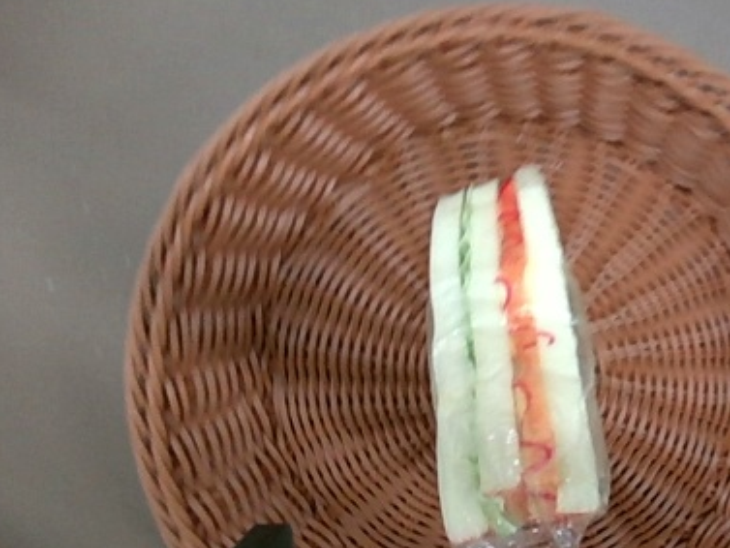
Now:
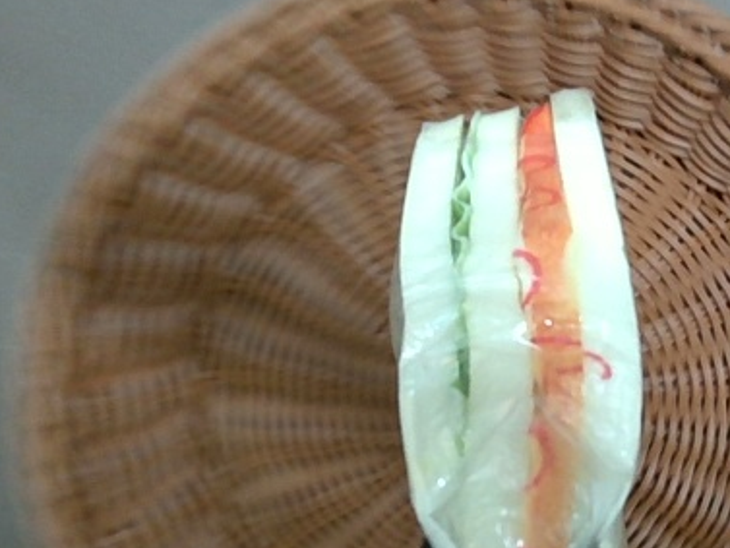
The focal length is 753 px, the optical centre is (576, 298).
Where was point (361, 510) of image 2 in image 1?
[400, 472]
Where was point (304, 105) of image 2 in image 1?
[342, 138]
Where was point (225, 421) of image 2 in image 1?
[284, 400]
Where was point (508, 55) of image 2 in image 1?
[508, 86]
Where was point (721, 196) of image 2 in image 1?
[687, 191]
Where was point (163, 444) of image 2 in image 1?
[235, 423]
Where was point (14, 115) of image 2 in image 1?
[94, 156]
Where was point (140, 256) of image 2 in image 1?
[210, 267]
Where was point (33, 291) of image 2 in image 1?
[132, 298]
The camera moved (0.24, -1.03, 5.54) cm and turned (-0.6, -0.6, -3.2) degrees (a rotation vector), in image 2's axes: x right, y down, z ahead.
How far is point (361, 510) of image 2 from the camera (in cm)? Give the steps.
In image 1: (400, 472)
Lens distortion: small
With the camera's turn undone = (400, 472) rotated by (0.6, 0.6, 3.2) degrees = (400, 453)
Shift in y = 453 − 510 = -57 px
Pixels from centre = 453 − 298 = 155 px
Depth = (focal length × move down − pixels from centre × move ahead) ÷ shift = (753 × (-1.03) − 155 × 5.54) ÷ (-57) = (-775.59 − 858.7) ÷ (-57) = -1634.29 ÷ (-57) = 28.7 cm
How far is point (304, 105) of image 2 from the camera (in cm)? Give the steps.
In image 1: (342, 138)
Lens distortion: small
With the camera's turn undone = (342, 138) rotated by (0.6, 0.6, 3.2) degrees = (360, 118)
Shift in x = 360 − 304 = 56 px
Pixels from centre = 360 − 576 = -216 px
Depth = (focal length × move right − pixels from centre × move ahead) ÷ shift = (753 × 0.24 − (-216) × 5.54) ÷ 56 = (180.72 − (-1196.64)) ÷ 56 = 1377.36 ÷ 56 = 24.6 cm
